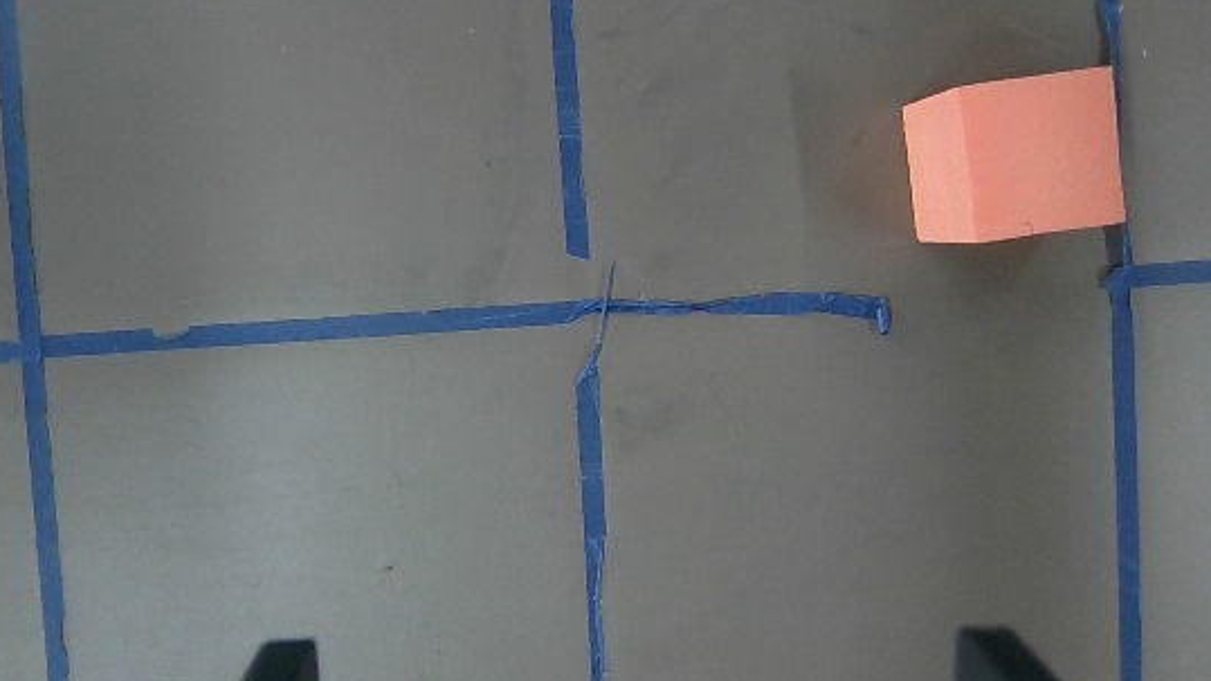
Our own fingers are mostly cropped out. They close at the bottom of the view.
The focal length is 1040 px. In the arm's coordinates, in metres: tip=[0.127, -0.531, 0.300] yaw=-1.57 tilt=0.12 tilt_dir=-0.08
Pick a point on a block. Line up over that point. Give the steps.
Block: at (1009, 156)
Where the gripper would land: (580, 424)
Gap right in the image ≈ 0.163 m
Gap up in the image ≈ 0.106 m
Image right, in the arm's axes = (cos(yaw), sin(yaw)) = (cos(-1.57), sin(-1.57)) = (0.001, -1.000)
Image up, in the arm's axes = (-sin(yaw), cos(yaw)) = (1.000, 0.001)
Move = gap right * image right + gap up * image up = 0.163 * (0.001, -1.000) + 0.106 * (1.000, 0.001) = (0.106, -0.163) m
New position = tip + move = (0.127, -0.531) + (0.106, -0.163) = (0.233, -0.694) m
Length of the move = sqrt(0.106^2 + (-0.163)^2) = 0.194 m
Lined up before the move (within 0.02 m)? 0.194 >= 0.02, so no
